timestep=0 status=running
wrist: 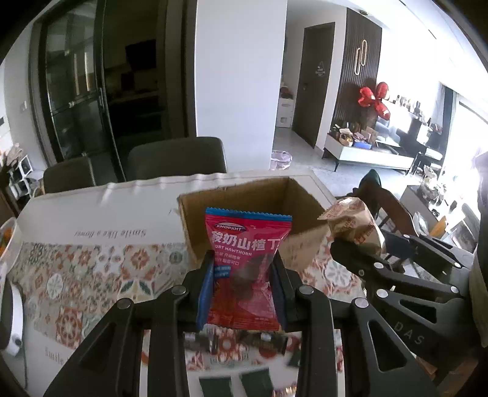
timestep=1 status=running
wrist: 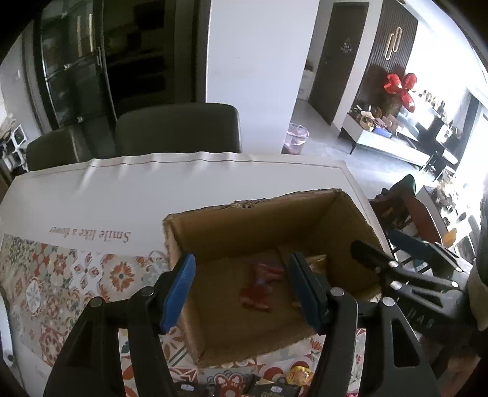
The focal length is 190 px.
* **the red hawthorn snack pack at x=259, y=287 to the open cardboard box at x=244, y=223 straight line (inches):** 4.6
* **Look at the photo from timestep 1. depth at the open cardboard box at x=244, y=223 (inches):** 8.9
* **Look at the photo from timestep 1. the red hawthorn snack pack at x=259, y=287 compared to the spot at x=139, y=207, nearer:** red hawthorn snack pack at x=259, y=287
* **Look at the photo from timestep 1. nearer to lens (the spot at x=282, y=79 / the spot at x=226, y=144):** spot at x=226, y=144
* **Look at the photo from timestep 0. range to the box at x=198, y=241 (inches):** 16.0
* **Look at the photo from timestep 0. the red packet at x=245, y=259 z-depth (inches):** 4.1
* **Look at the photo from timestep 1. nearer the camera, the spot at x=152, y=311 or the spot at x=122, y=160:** spot at x=152, y=311
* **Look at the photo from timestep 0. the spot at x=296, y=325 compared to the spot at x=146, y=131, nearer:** spot at x=296, y=325
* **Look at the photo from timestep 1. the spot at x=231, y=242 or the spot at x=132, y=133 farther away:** spot at x=132, y=133
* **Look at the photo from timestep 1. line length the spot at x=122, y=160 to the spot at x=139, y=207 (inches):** 7.7
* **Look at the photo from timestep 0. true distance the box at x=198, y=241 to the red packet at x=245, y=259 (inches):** 12.7
